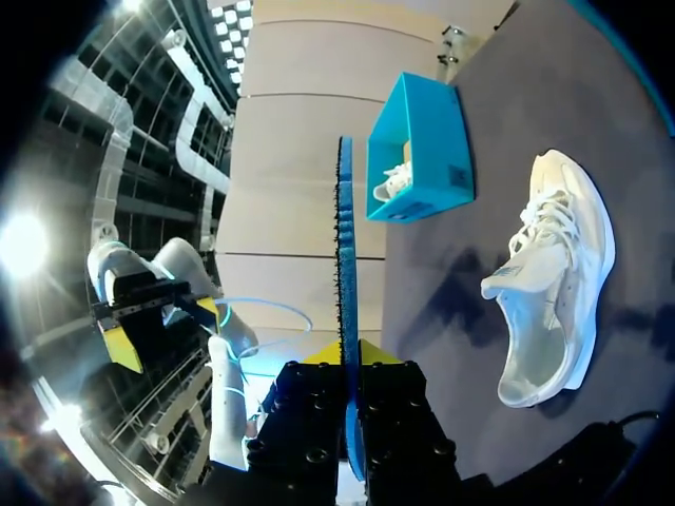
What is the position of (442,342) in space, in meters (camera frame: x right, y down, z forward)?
(0.214, 0.197, 0.474)

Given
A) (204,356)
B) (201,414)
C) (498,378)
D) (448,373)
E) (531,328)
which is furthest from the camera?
(204,356)

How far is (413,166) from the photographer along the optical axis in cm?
35.6

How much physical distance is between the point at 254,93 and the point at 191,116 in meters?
4.232

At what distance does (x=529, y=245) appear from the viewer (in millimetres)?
164

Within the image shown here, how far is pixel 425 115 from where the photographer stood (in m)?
0.361

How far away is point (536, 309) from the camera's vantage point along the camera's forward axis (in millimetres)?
186

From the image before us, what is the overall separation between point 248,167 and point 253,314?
4.295ft

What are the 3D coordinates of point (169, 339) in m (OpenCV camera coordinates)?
(-4.602, 2.028, 3.884)

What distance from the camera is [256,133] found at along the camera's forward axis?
1.561 m

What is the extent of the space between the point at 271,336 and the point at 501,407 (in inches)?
79.22

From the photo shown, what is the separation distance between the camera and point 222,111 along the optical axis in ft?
14.732

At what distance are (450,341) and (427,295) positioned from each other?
15.6 centimetres

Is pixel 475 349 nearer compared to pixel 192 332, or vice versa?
pixel 475 349

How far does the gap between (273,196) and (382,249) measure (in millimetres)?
992

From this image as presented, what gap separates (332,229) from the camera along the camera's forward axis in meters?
1.718

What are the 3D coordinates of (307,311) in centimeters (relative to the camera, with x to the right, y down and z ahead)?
(-38.9, 45.1, 185.6)

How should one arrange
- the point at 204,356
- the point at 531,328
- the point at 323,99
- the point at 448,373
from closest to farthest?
the point at 531,328, the point at 448,373, the point at 323,99, the point at 204,356

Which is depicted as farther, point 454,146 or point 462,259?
point 462,259

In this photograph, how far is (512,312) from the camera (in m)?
0.188

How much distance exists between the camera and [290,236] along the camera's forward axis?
65.71 inches

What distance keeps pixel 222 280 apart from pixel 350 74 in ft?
6.911

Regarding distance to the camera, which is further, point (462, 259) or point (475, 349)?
point (462, 259)
